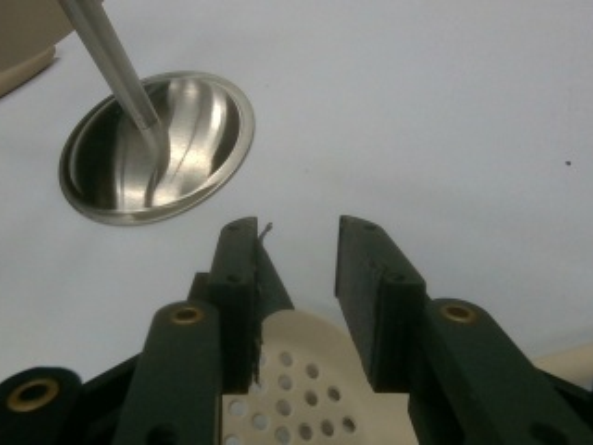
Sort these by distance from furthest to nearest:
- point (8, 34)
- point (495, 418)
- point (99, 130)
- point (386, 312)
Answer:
point (99, 130)
point (8, 34)
point (386, 312)
point (495, 418)

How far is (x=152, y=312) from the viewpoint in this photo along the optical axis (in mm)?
221

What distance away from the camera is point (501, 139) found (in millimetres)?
259

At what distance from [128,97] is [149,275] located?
116 millimetres

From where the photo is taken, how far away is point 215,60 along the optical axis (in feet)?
1.102

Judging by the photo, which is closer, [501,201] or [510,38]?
[501,201]

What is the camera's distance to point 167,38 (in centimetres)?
36.2

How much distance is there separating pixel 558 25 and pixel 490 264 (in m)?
0.211

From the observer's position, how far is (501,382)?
5.6cm

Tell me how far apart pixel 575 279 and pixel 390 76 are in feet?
0.578

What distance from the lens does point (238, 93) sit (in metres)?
0.305

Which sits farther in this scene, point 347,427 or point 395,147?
point 395,147

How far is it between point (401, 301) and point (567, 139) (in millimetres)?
237

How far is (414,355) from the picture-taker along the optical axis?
2.95 inches

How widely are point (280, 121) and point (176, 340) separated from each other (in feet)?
0.800

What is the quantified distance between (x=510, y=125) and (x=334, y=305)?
0.163m

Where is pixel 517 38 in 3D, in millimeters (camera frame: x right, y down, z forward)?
(161, -135, 308)

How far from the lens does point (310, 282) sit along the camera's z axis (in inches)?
8.69

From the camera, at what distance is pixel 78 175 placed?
277mm

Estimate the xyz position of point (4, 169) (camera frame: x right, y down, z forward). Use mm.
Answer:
(-230, -42, 296)

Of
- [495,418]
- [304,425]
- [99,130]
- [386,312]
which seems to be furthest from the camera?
[99,130]

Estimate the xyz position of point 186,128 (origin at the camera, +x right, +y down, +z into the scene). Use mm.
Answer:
(-81, -69, 290)

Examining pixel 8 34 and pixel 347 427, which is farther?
pixel 8 34
